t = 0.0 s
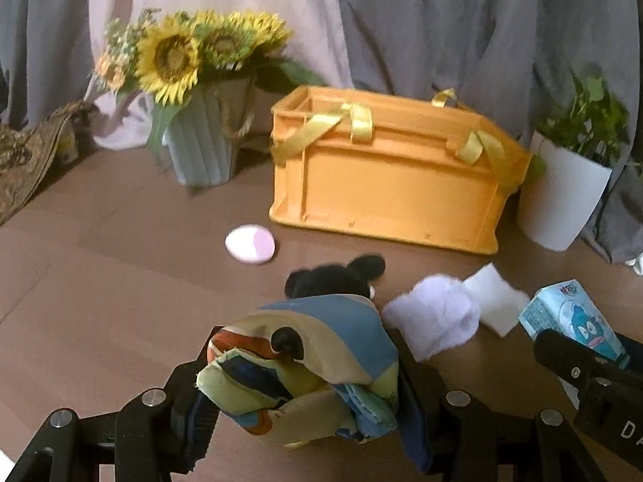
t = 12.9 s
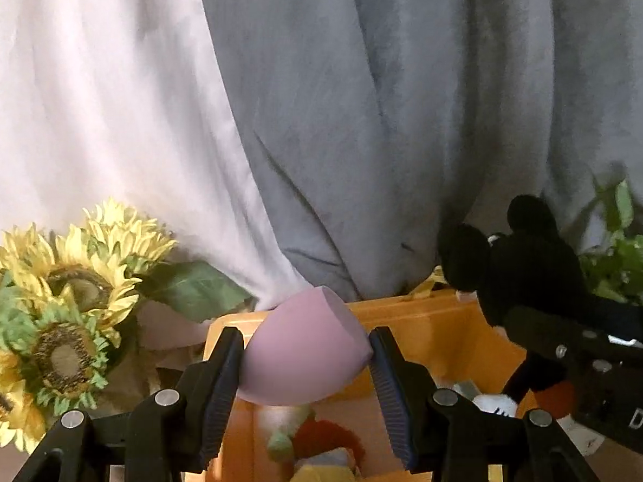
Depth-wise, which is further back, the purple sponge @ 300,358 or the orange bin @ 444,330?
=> the orange bin
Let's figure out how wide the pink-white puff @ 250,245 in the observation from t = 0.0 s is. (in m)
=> 0.055 m
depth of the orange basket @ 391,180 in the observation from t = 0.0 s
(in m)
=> 0.347 m
